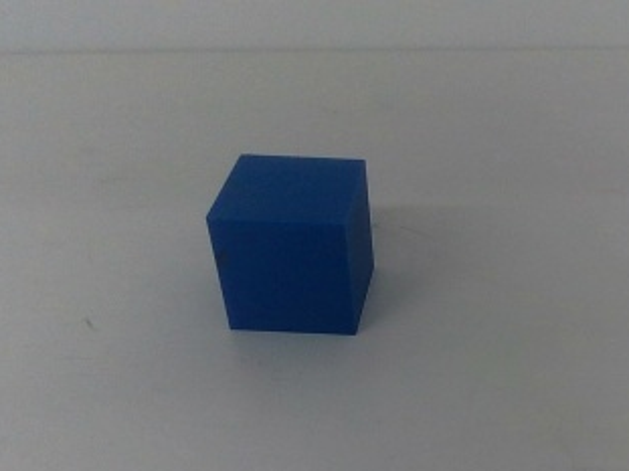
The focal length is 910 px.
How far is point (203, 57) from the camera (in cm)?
59.9
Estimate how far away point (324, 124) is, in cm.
52.1
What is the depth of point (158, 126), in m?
0.519
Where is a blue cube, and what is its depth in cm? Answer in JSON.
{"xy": [288, 243], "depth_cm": 33.9}
